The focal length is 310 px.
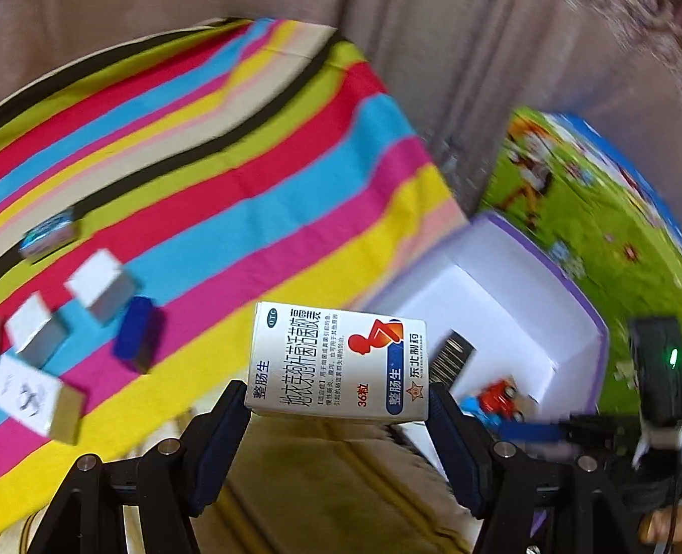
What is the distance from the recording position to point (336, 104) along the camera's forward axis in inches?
13.46

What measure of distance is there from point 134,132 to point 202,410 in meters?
0.446

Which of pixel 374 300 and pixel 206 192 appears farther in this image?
pixel 206 192

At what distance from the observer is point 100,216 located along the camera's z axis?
25.8 cm

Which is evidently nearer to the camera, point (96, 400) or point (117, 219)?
point (96, 400)

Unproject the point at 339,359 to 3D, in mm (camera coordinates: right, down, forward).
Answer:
(0, 28, 104)

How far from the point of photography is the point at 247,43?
431 millimetres

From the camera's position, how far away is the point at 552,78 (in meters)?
0.584

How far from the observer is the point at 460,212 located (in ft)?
1.147

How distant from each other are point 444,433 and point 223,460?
0.228 ft

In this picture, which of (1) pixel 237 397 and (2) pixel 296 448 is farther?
(2) pixel 296 448

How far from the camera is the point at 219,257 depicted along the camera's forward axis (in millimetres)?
252

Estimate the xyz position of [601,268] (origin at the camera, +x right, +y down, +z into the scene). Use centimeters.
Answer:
(52.3, -3.1, 45.9)

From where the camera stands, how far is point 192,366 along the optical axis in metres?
0.193

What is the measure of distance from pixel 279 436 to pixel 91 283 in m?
0.179

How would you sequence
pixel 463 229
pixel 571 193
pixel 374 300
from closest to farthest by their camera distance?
pixel 374 300 < pixel 463 229 < pixel 571 193

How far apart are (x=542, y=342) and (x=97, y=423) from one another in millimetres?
531

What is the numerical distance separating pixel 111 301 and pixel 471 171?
107.8cm

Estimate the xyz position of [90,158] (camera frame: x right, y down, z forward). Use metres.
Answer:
(-0.367, -0.186, 0.321)

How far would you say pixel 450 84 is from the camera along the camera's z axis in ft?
2.600

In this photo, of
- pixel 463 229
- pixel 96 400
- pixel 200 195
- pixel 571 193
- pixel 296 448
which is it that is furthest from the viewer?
pixel 571 193

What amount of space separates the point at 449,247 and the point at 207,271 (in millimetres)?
258

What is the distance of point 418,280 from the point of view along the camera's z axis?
1.171 ft
